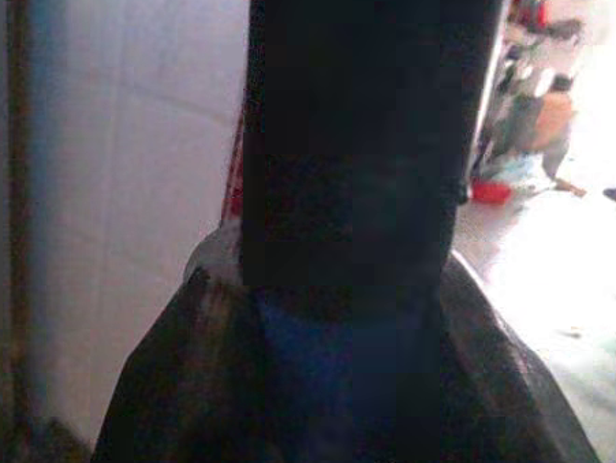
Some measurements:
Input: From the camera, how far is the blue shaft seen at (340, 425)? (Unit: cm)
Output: 7.4 cm
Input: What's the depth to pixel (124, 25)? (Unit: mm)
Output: 673 mm
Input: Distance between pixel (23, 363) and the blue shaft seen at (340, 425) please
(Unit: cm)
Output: 93.5 cm
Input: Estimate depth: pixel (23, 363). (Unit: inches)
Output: 34.1 in
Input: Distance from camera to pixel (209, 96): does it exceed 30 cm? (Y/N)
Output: Y
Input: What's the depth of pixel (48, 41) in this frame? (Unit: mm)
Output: 728 mm
